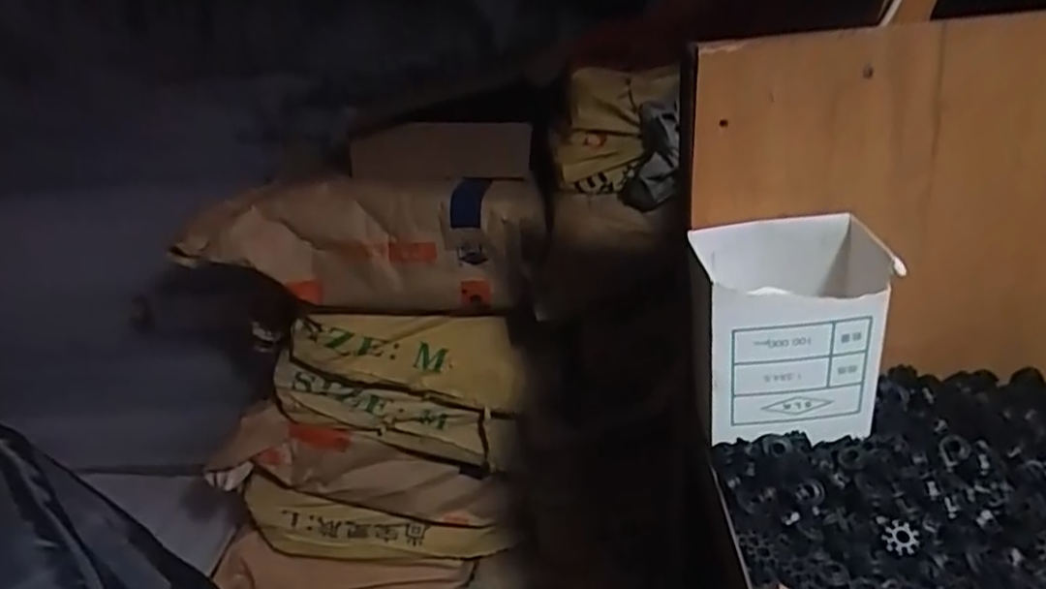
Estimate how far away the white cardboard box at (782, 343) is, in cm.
49.1
